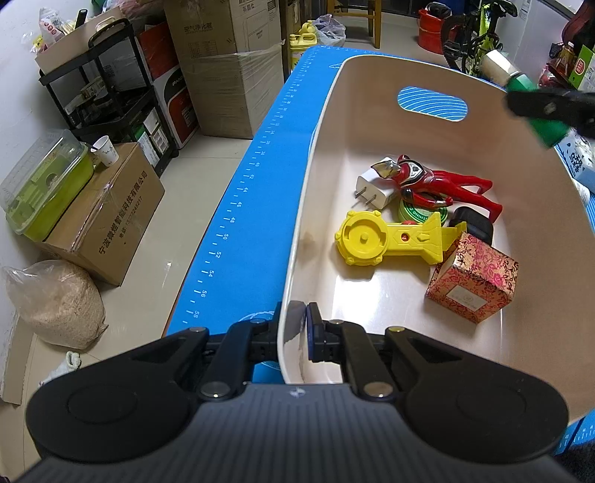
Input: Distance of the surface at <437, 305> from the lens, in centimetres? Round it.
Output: about 22 cm
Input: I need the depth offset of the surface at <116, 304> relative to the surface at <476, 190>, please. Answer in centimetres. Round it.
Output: about 45 cm
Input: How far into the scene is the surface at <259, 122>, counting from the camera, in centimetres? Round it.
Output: about 103 cm
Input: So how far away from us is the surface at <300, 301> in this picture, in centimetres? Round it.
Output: about 13 cm
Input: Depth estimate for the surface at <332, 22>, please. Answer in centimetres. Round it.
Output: about 136 cm
